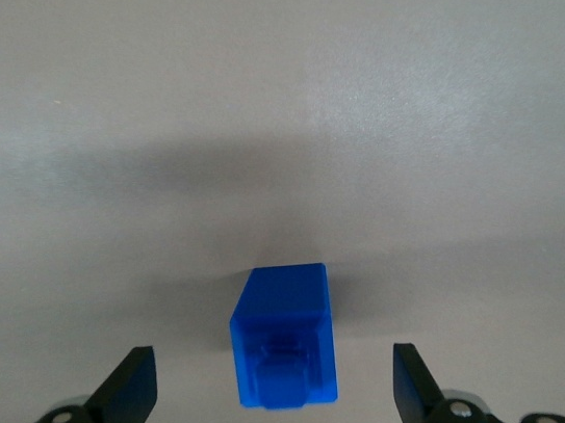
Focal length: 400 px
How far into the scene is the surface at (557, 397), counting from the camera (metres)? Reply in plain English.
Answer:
0.252 m or so.
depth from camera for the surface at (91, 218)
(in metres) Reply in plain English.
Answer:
It's roughly 0.255 m from the lens.
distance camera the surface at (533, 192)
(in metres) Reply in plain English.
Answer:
The camera is 0.232 m from the surface at (533, 192).
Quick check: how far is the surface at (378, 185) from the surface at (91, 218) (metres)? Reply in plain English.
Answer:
0.179 m
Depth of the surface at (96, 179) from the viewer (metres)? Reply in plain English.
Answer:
The camera is 0.251 m from the surface at (96, 179).
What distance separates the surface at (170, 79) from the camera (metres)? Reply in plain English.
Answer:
It's 0.237 m away.
